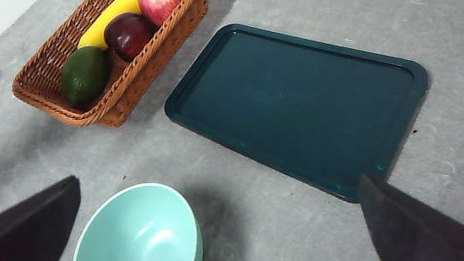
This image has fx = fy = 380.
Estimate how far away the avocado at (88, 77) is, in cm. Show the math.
True size ≈ 5.8 cm
Edge pixels: (63, 69), (105, 83)
Apparent size = √((105 - 63)² + (83 - 69)²) = 44 px
Depth = focal length × true size / apparent size = 380 × 5.8 / 44 = 50.1 cm
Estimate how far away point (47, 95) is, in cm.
55.2
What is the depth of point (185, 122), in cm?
45.5
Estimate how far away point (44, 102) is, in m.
0.478
